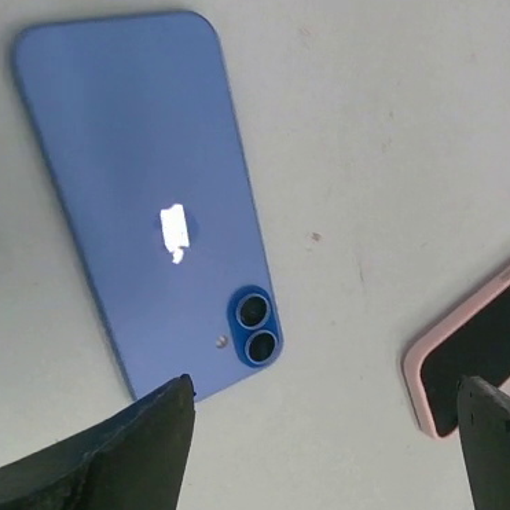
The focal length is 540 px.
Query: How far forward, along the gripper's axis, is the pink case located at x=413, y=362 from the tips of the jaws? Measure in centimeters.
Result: 9.7 cm
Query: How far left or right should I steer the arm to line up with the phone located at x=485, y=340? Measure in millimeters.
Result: Right 100 mm
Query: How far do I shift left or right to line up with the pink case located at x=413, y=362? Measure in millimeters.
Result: Right 49 mm
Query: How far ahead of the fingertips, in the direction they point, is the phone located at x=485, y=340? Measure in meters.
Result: 0.125 m
